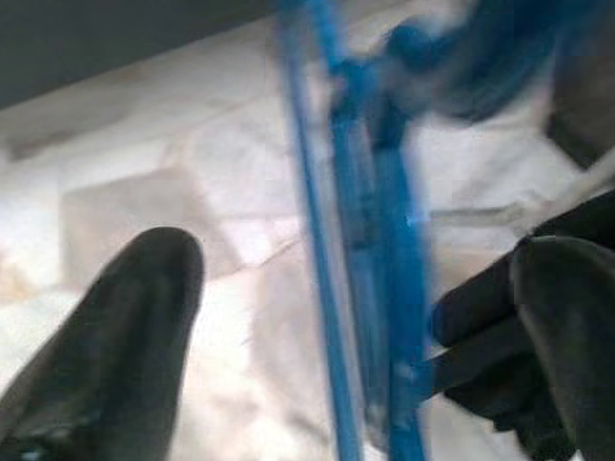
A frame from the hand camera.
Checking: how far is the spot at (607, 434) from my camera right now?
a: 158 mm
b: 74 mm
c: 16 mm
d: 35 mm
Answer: b
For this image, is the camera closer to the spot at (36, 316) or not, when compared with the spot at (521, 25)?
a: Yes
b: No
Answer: b
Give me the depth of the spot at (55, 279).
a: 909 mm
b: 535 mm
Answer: a
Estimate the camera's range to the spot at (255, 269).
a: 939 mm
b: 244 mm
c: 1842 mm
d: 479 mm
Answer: a
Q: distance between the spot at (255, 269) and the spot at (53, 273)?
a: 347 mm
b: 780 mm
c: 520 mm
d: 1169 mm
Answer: a
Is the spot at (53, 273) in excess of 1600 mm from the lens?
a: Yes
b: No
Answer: b
